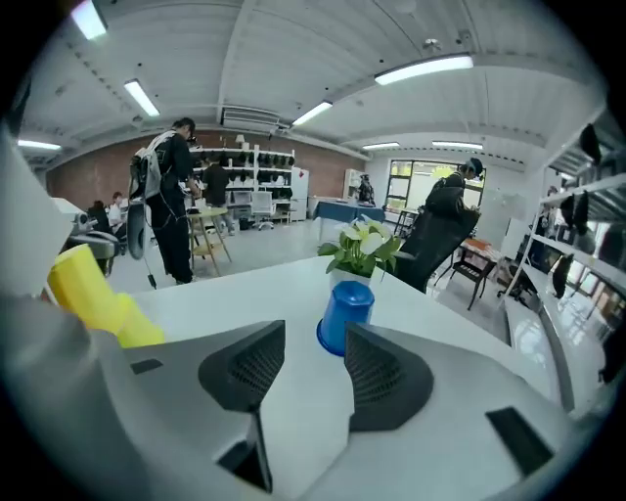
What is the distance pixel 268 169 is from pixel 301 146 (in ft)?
4.88

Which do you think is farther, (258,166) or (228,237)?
(258,166)

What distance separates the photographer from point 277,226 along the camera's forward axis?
3.75 meters

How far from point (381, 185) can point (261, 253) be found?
17.120 feet

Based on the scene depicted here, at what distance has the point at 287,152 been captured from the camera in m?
3.83

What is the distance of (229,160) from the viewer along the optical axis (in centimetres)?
285.9

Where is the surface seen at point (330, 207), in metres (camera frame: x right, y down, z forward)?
(0.240, -0.612, 2.086)

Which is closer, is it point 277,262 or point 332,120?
point 277,262

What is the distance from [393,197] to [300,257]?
15.620 feet

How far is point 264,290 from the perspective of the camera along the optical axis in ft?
0.89

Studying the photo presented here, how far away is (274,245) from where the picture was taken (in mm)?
2576

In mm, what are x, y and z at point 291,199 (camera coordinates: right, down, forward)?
(-607, -1445, 4034)

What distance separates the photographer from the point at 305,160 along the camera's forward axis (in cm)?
420.4

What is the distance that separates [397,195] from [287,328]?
19.702 feet

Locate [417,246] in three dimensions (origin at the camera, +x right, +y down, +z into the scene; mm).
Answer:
(668, -27, 842)

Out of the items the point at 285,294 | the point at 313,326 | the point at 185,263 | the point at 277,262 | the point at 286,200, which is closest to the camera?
the point at 313,326

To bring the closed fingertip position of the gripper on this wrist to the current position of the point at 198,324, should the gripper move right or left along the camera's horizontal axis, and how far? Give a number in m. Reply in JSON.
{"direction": "left", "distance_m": 0.167}

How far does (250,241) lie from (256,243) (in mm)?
164

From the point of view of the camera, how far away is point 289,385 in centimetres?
12.4

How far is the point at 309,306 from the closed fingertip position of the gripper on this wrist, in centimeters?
13.9

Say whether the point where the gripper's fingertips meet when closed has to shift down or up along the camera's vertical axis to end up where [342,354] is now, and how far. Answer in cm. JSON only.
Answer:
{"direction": "down", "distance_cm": 7.4}

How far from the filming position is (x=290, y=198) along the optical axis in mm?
4004

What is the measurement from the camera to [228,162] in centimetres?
287.5

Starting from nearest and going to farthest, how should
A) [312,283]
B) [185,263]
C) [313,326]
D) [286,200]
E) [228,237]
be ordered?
[313,326], [312,283], [185,263], [228,237], [286,200]

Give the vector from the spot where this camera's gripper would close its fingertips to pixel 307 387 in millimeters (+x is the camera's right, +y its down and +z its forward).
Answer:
(1, 92, 16)

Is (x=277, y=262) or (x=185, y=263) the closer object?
(x=185, y=263)

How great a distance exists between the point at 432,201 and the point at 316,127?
445.3cm
